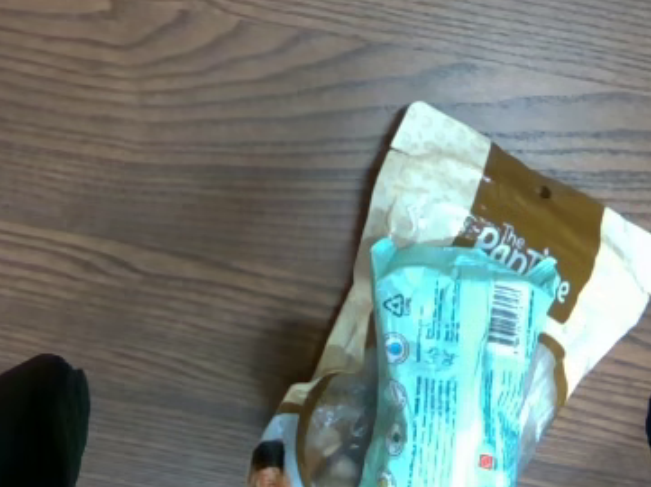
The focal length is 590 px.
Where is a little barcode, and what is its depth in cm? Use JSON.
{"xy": [509, 309], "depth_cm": 24.3}
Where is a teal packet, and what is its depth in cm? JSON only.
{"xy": [460, 309], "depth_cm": 24.3}
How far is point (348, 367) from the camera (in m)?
0.293
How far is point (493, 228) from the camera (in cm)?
26.1
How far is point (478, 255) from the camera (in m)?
0.257
